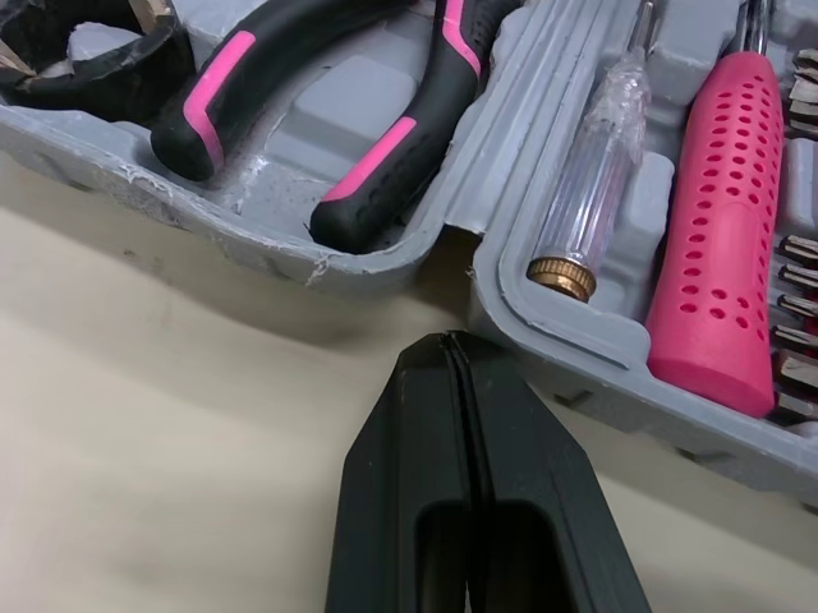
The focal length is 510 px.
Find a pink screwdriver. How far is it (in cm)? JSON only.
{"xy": [722, 217], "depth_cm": 10.0}
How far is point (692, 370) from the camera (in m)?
0.083
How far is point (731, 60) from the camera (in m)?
0.127
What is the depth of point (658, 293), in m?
0.097
